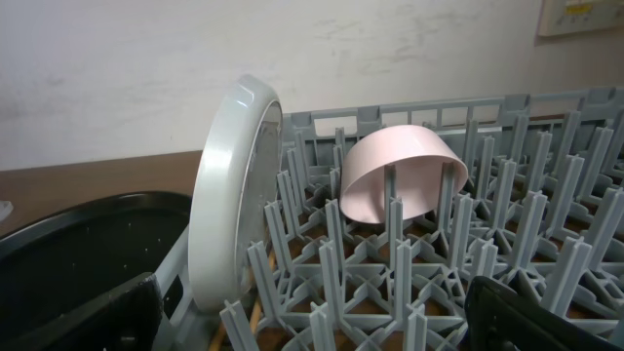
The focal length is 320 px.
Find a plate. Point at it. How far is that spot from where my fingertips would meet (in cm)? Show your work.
Where the fingertips would meet: at (308, 290), depth ≈ 9.5 cm
Plate: at (229, 195), depth ≈ 19.0 cm
Ahead = object depth - fingertip depth = 19.0 - 9.5 = 9.5 cm
Right of the fingertips ≈ -4.8 cm
Down from the fingertips ≈ -2.2 cm
Distance = √(ahead² + right² + down²) = √(9.5² + (-4.8)² + (-2.2)²) = 10.9 cm
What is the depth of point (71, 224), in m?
0.457
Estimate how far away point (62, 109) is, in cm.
62.4
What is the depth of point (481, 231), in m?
0.319
